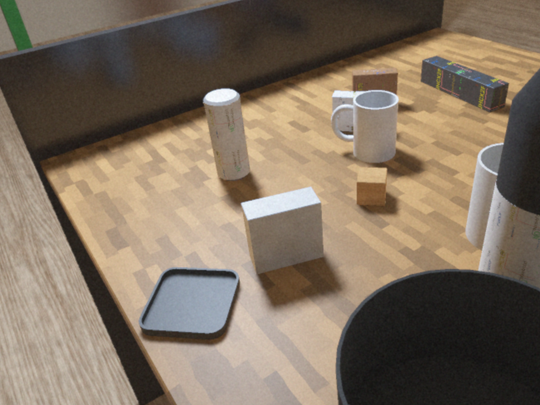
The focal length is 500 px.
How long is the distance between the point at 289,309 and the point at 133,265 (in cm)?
22.0

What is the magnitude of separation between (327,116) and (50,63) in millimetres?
487

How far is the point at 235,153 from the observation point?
29.69 inches

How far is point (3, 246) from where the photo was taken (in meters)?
1.978

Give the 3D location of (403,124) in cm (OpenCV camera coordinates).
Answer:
(23.9, -14.0, 88.4)

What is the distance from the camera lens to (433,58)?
998 millimetres

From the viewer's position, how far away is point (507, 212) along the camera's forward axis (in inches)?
16.86

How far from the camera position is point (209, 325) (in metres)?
0.544

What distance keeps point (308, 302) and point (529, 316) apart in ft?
0.757

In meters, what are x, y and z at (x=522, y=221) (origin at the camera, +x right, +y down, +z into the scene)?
(0.215, 0.016, 0.417)

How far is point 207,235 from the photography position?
2.227 feet

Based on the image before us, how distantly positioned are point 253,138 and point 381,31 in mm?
523

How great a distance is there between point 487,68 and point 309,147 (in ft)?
1.593

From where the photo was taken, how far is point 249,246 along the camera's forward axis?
610mm

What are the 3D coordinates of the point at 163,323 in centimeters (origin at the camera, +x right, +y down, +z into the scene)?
(-11.7, 13.4, 55.4)

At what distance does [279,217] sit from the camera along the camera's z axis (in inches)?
22.29

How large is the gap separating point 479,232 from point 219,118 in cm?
38.2

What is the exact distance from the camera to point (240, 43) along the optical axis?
1009 millimetres
